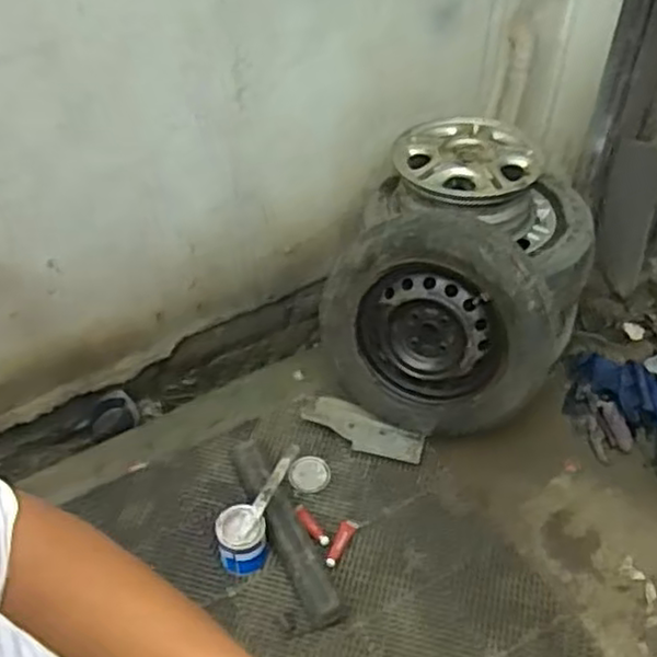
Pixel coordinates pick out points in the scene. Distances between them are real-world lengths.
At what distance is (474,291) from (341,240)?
0.601 m

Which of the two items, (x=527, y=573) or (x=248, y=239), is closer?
(x=527, y=573)

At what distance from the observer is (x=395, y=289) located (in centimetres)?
176.6

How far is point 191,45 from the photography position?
157.4cm

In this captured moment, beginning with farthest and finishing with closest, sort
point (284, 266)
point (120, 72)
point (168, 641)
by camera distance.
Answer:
1. point (284, 266)
2. point (120, 72)
3. point (168, 641)

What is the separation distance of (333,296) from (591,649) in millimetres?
955

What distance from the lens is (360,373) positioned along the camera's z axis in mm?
1907

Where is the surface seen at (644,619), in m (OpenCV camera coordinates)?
(0.675, 0.621, 1.619)

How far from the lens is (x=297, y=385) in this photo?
80.42 inches

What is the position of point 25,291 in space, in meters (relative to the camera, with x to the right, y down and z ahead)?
(-0.695, -0.084, 1.756)

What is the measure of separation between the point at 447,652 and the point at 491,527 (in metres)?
0.306

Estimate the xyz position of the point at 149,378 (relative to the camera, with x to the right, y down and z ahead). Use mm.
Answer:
(-493, 137, 2105)

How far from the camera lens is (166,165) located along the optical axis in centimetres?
173.9

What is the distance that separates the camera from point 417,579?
1.666m

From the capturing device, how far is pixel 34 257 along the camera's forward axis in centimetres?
170.7

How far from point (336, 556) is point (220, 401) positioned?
0.557 meters

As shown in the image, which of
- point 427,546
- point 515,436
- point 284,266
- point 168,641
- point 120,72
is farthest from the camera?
point 284,266

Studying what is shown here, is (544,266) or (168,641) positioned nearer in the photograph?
(168,641)

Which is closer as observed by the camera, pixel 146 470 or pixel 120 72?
pixel 120 72

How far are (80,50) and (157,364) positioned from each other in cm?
88.6

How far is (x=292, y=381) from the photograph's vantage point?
2.049 metres

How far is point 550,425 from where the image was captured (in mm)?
1935

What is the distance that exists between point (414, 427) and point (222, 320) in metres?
0.645
